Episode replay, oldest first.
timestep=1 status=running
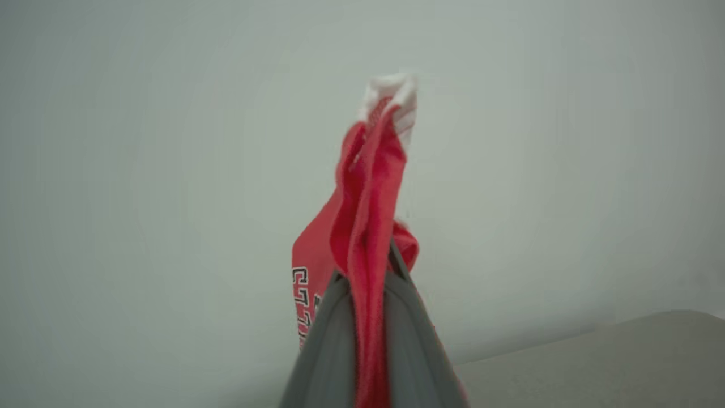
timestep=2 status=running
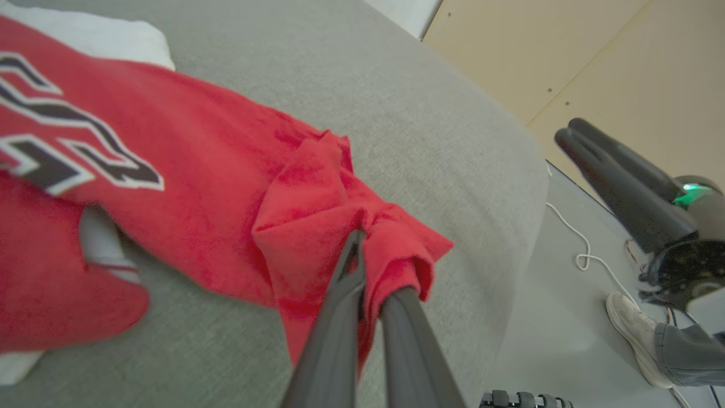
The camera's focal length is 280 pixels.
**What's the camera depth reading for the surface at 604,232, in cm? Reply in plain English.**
Looks like 105.2cm.

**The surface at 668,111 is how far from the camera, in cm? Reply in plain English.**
Its depth is about 83.7cm.

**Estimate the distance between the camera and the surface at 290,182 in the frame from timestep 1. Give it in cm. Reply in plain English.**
45.9cm, roughly.

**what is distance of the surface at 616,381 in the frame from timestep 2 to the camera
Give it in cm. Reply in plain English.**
Estimated at 65.3cm.

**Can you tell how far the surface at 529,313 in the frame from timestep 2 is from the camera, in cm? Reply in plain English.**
About 69.9cm.

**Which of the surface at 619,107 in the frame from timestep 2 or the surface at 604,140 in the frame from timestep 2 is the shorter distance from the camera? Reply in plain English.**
The surface at 604,140 in the frame from timestep 2 is closer.

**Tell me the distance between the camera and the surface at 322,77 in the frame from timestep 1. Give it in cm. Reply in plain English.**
Maybe 43.8cm.

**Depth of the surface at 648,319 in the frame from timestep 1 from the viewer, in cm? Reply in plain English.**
Its depth is about 61.5cm.

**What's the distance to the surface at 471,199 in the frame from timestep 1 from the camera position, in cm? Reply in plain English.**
Somewhere near 49.5cm.

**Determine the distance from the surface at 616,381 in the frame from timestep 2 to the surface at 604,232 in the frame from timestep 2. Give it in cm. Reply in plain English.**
About 60.1cm, straight-line.

